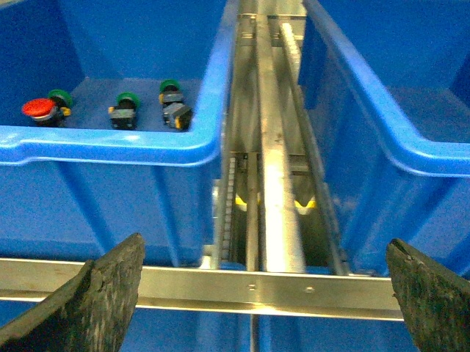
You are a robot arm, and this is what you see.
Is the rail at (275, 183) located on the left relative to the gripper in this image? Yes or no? No.
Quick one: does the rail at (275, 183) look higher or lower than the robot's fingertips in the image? Higher.
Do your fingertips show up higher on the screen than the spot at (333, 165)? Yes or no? No.
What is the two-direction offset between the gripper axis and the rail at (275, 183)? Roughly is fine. 4 centimeters right, then 10 centimeters down.
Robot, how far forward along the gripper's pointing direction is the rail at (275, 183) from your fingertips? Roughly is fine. Approx. 22 centimeters.
